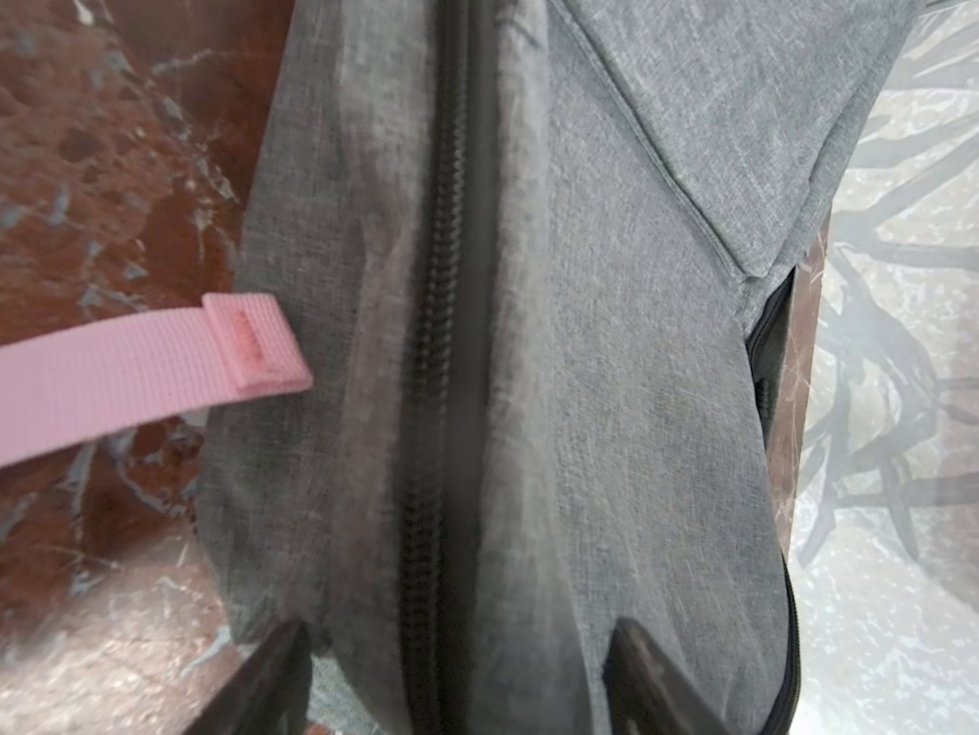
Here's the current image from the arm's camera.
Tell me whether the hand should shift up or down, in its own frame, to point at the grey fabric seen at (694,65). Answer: up
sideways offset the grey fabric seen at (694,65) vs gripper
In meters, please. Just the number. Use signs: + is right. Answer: 0.083
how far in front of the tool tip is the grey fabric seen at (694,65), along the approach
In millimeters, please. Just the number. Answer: 134
